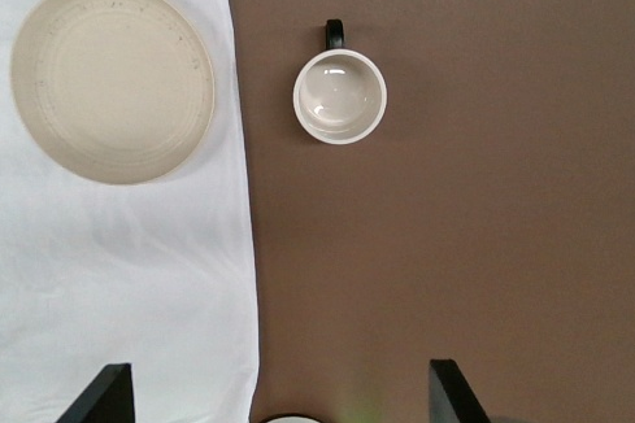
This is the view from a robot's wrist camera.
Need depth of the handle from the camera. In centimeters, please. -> About 53.6 cm.
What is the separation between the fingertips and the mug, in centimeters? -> About 44.9 cm.
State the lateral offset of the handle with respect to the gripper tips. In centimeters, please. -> Right 3.4 cm.
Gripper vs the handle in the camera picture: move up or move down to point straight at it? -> Up.
